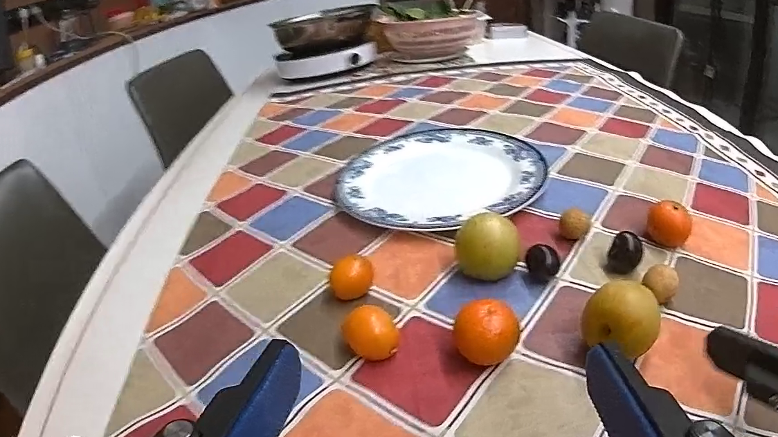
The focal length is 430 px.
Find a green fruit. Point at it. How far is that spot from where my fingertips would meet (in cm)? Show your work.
Where the fingertips would meet: pixel (442, 343), depth ≈ 13.1 cm
Green fruit: pixel (488, 244), depth ≈ 29.3 cm
Ahead = object depth - fingertip depth = 29.3 - 13.1 = 16.2 cm
Right of the fingertips ≈ 3.1 cm
Down from the fingertips ≈ -2.7 cm
Distance = sqrt(ahead^2 + right^2 + down^2) = sqrt(16.2^2 + 3.1^2 + (-2.7)^2) = 16.7 cm
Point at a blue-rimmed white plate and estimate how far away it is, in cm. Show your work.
Position in the image: (426, 178)
Edges: (335, 186), (548, 173)
Apparent size = sqrt((548 - 335)^2 + (186 - 173)^2) = 213 px
Real size ≈ 21.6 cm
Depth = focal length * real size / apparent size = 430 * 21.6 / 213 = 43.6 cm
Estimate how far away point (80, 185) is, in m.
0.82
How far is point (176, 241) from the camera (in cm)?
39.0
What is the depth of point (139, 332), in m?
0.28
